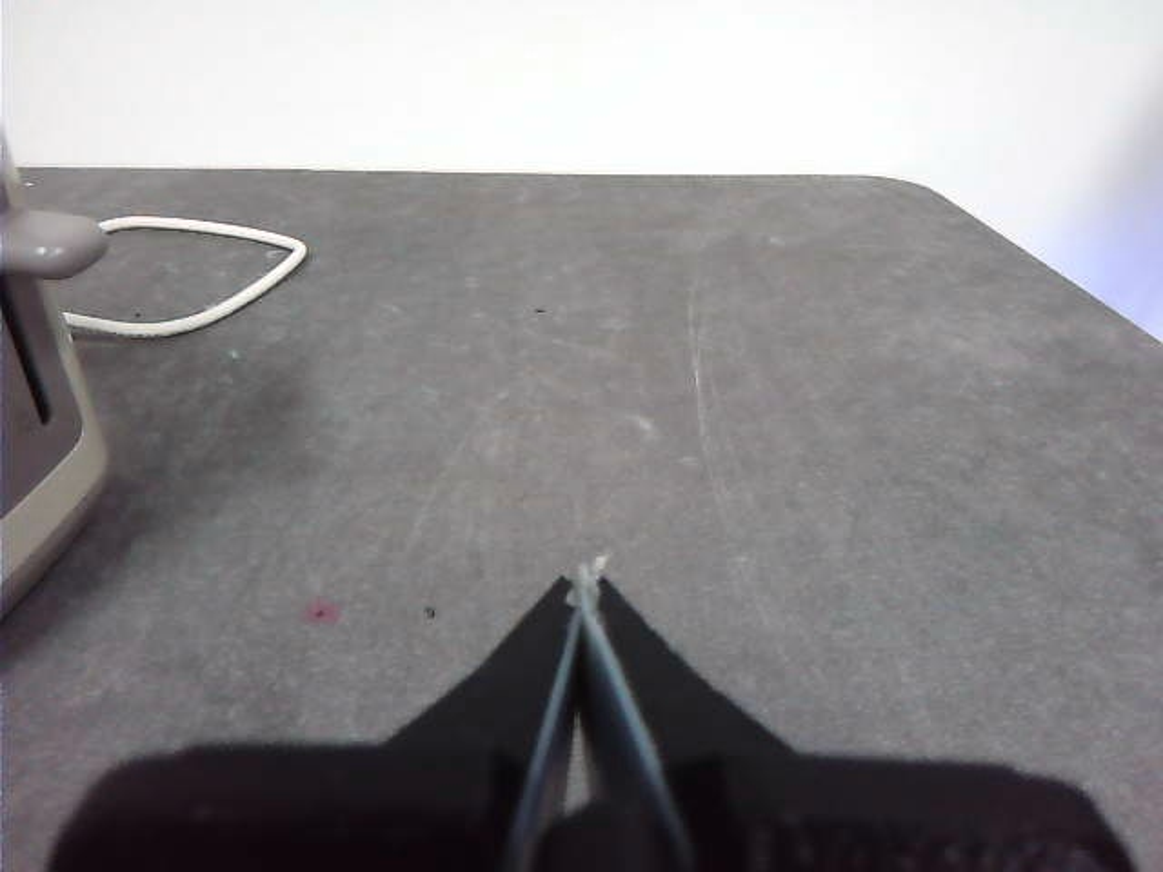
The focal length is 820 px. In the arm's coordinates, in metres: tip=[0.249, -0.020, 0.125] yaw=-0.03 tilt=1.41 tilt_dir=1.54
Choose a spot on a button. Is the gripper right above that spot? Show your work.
Button: pixel (46, 242)
Spot straight below the gripper: below the image
Gap right in the image ≈ -0.155 m
Gap up in the image ≈ 0.122 m
Image right, in the arm's axes = (cos(yaw), sin(yaw)) = (cos(-0.03), sin(-0.03)) = (1.000, -0.030)
Image up, in the arm's axes = (-sin(yaw), cos(yaw)) = (0.030, 1.000)
Move = gap right * image right + gap up * image up = -0.155 * (1.000, -0.030) + 0.122 * (0.030, 1.000) = (-0.151, 0.127) m
Goal = tip + move = (0.249, -0.020) + (-0.151, 0.127) = (0.098, 0.107) m
Distance to move = sqrt((-0.151)^2 + 0.127^2) = 0.197 m
Lined up (within 0.02 m)? 0.197 >= 0.02, so no
